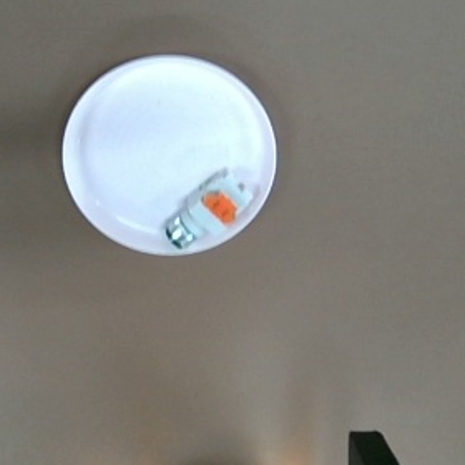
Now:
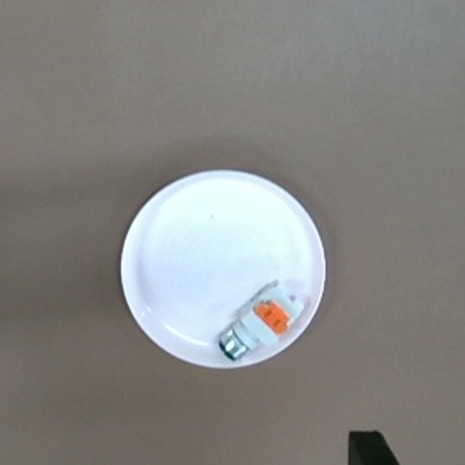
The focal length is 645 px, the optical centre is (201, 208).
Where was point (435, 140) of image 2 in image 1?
[401, 24]
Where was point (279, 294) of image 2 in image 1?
[228, 185]
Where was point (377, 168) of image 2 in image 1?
[337, 53]
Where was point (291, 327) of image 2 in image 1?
[239, 217]
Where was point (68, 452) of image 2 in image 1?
[17, 331]
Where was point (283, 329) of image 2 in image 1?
[231, 219]
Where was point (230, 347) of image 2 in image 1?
[176, 236]
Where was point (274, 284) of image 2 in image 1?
[223, 173]
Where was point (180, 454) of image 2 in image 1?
[128, 331]
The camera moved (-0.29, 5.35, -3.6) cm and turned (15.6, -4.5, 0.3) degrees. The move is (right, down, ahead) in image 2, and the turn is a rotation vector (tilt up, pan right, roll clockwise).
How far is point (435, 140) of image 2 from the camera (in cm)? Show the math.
Same point in image 1: (401, 24)
Lens distortion: small
Without the rotation = (401, 24) rotated by (-15.6, 4.5, -0.3) degrees = (449, 201)
Disparity in y = 201 − 140 = 61 px
Pixels from centre = 201 − 208 = -7 px
Depth = (focal length × move down − pixels from centre × move ahead) / disparity = (645 × 5.35 − (-7) × (-3.6)) / 61 = (3450.75 − 25.2) / 61 = 3425.55 / 61 = 56.2 cm
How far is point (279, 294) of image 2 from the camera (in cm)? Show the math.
Same point in image 1: (228, 185)
Lens distortion: small
Without the rotation = (228, 185) rotated by (-15.6, 4.5, -0.3) degrees = (281, 364)
Disparity in y = 364 − 294 = 70 px
Pixels from centre = 364 − 208 = 156 px
Depth = (focal length × move down − pixels from centre × move ahead) / disparity = (645 × 5.35 − 156 × (-3.6)) / 70 = (3450.75 − (-561.6)) / 70 = 4012.35 / 70 = 57.3 cm
